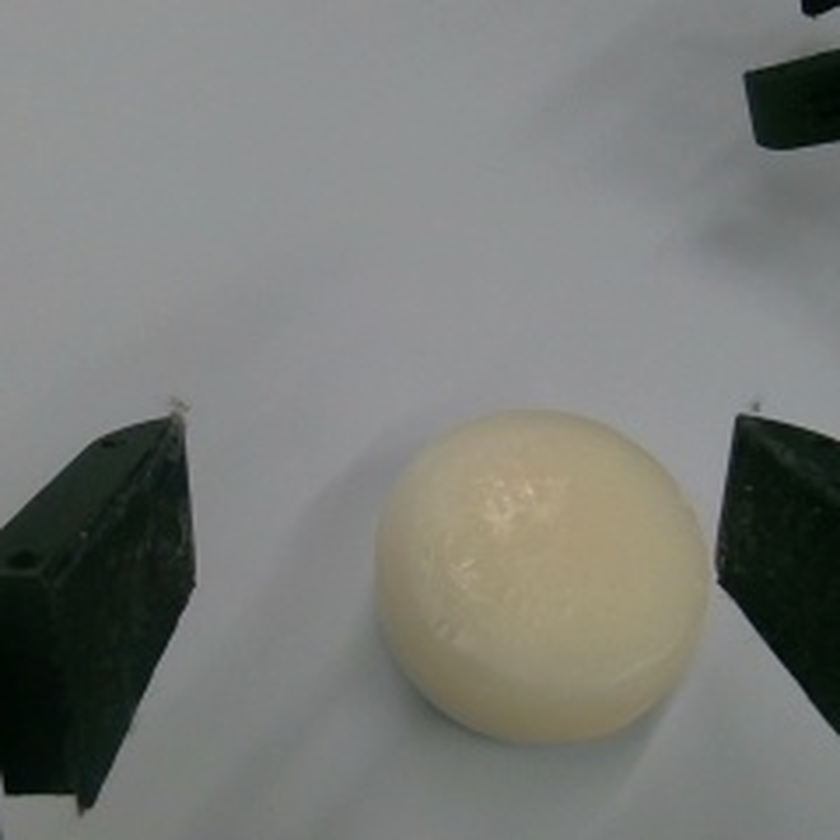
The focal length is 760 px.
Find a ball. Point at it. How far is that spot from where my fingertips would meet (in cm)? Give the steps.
Where the fingertips would meet: pixel (447, 463), depth ≈ 11.2 cm
Ball: pixel (544, 568), depth ≈ 14.0 cm
Forward = object depth − fingertip depth = 14.0 − 11.2 = 2.8 cm
Right of the fingertips ≈ 2.1 cm
Down from the fingertips ≈ 2.1 cm
Distance = √(forward² + right² + down²) = √(2.8² + 2.1² + 2.1²) = 4.1 cm
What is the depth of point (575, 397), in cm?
20.4
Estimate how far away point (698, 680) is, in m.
0.163
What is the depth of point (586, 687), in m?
0.134
